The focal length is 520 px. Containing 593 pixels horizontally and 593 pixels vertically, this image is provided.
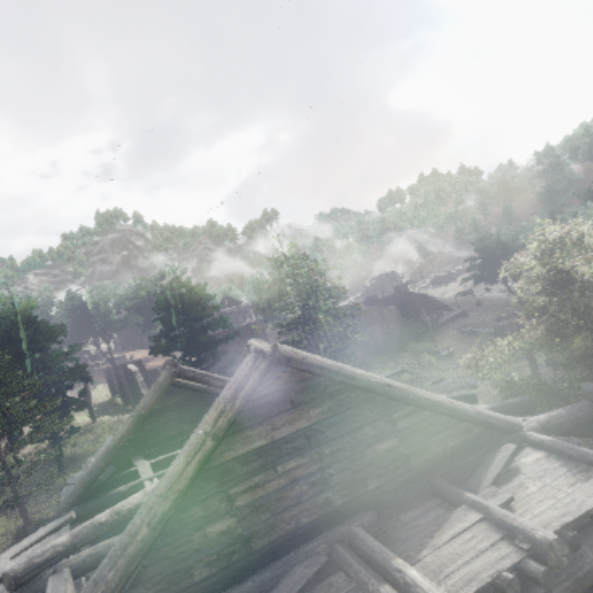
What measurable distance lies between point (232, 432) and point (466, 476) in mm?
4276

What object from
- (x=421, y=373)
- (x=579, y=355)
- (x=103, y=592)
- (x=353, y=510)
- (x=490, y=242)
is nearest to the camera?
(x=103, y=592)

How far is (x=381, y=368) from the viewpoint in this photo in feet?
157

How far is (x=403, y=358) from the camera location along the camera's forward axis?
49953 millimetres

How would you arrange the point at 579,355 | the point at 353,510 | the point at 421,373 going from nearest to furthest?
the point at 353,510 < the point at 579,355 < the point at 421,373

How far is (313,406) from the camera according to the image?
8.19m

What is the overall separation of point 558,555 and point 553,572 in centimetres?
27

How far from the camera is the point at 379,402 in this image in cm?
864

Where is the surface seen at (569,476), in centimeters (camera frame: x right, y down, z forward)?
(446, 297, 821)

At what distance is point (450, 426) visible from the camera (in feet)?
29.9

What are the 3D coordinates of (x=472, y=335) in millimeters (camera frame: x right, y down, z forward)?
(17741, 4202, 51209)

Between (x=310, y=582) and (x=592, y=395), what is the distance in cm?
732

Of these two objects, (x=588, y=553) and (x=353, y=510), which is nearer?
(x=588, y=553)

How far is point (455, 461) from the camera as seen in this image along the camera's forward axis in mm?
9062

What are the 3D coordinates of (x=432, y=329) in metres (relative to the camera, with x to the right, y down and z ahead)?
(14.21, 3.69, 53.22)

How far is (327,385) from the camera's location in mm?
8325

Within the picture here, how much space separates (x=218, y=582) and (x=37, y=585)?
509 centimetres

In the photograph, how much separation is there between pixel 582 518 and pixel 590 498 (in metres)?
0.42

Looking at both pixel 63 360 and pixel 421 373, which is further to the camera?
pixel 421 373

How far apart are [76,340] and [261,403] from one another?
76.5 meters

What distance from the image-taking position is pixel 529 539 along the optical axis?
687 centimetres

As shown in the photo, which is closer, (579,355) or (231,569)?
(231,569)

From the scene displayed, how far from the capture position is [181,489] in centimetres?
716
